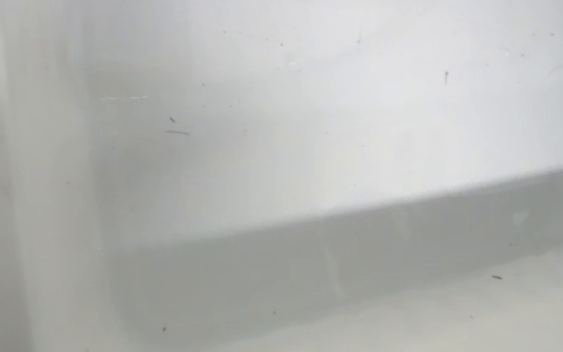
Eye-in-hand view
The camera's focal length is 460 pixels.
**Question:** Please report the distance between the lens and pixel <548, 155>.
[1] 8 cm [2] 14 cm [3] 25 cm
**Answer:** 3

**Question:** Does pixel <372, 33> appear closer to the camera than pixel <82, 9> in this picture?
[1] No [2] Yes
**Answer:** 1

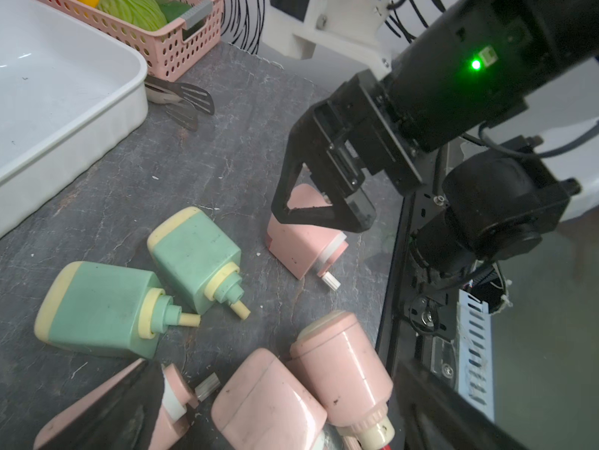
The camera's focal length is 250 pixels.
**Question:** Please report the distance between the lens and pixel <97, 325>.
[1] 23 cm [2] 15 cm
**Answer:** 2

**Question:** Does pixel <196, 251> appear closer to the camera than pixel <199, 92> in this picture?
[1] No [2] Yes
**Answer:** 2

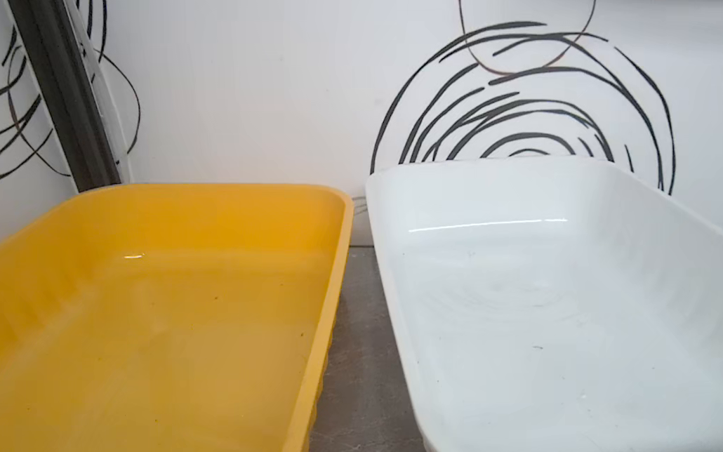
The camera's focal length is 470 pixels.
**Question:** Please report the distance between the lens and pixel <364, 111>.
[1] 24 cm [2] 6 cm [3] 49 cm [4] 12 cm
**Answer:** 3

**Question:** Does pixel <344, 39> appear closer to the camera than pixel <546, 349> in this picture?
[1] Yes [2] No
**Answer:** 2

